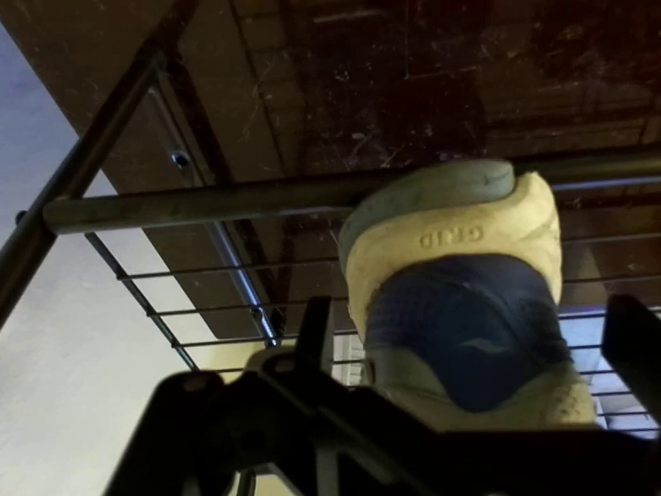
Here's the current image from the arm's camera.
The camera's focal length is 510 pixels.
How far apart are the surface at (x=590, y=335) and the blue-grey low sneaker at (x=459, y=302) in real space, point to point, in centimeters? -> 36.1 centimeters
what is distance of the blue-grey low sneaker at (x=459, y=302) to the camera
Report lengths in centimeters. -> 15.6 centimeters
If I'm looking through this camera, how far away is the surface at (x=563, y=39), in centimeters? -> 28.7 centimeters
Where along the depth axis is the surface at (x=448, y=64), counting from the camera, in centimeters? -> 30.7 centimeters
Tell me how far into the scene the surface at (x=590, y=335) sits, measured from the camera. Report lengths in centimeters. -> 44.9 centimeters
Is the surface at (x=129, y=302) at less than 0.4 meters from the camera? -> no
